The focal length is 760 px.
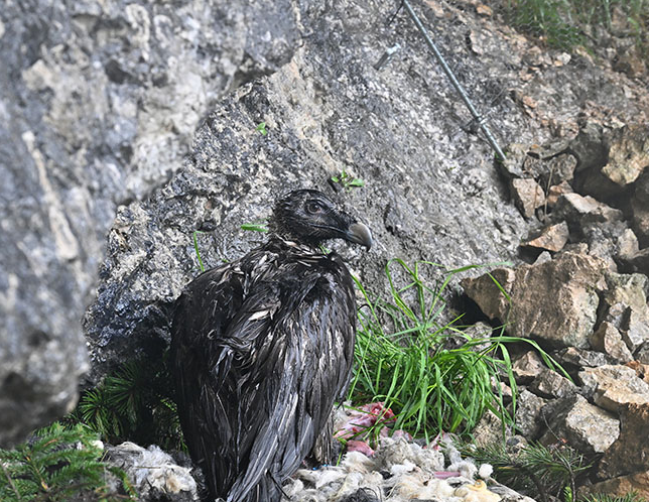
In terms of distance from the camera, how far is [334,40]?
4585 millimetres

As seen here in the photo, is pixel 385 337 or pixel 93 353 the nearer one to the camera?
pixel 93 353

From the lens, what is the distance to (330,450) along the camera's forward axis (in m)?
2.84

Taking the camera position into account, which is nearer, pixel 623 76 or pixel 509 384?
pixel 509 384

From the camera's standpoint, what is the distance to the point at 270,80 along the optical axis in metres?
3.96

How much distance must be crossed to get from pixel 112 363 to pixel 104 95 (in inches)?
70.4

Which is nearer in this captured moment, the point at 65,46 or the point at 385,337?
the point at 65,46

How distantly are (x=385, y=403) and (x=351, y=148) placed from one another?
1.58 m

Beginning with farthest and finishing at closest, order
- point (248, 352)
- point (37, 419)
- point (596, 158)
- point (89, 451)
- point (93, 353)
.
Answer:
point (596, 158) > point (93, 353) > point (248, 352) > point (89, 451) > point (37, 419)

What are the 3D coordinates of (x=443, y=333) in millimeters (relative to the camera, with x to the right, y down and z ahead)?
(619, 426, 3935)

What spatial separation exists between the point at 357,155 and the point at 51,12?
10.3 feet

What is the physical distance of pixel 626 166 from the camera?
4.65 metres

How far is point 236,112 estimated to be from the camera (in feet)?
12.3

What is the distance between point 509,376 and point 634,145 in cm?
200

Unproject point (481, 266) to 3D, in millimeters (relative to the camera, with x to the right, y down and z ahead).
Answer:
(805, 80, 3904)

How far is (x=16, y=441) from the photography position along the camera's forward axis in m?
1.14

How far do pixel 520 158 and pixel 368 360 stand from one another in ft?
7.13

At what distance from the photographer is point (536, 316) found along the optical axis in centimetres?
385

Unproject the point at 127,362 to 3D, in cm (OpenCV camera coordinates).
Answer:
(-75, 42, 288)

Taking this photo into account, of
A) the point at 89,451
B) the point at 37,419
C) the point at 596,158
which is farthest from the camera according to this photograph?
the point at 596,158

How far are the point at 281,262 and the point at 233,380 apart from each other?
0.61 m

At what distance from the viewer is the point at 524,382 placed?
363 cm

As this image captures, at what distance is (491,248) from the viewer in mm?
4571
